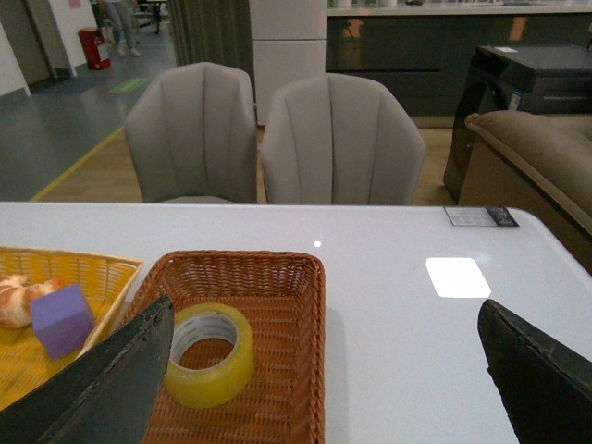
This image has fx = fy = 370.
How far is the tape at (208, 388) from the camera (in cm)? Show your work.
Physical span ≈ 11.6 cm
Opposite edges: (203, 407), (222, 304)
Span in the image = √((222 - 203)² + (407 - 304)²) = 105 px
Distance = focal length × physical span / span in the image = 370 × 11.6 / 105 = 40.9 cm
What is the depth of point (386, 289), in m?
0.589
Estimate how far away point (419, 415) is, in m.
0.417
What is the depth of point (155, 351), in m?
0.087
